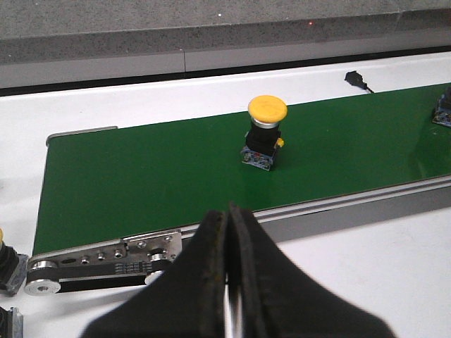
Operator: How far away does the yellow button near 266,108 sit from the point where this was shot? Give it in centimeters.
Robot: ~32.2 cm
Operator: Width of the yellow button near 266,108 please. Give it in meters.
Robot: ~0.036 m
